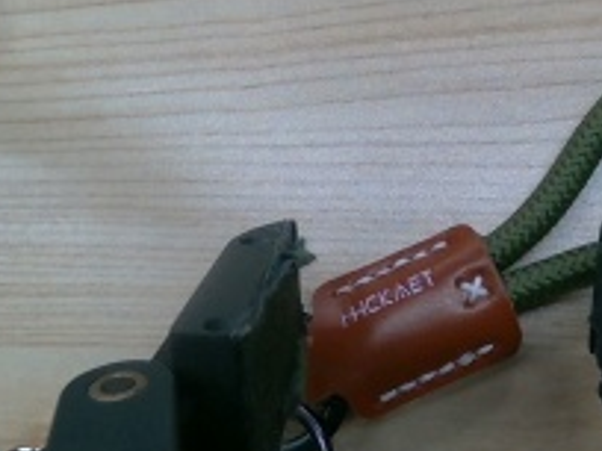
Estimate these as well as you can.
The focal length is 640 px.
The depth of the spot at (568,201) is 4 inches.
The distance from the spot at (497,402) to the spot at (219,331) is 3 inches.
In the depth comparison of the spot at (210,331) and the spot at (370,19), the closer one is the spot at (210,331).
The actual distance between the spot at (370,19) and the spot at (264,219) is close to 2 inches.
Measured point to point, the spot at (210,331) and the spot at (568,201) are 3 inches apart.
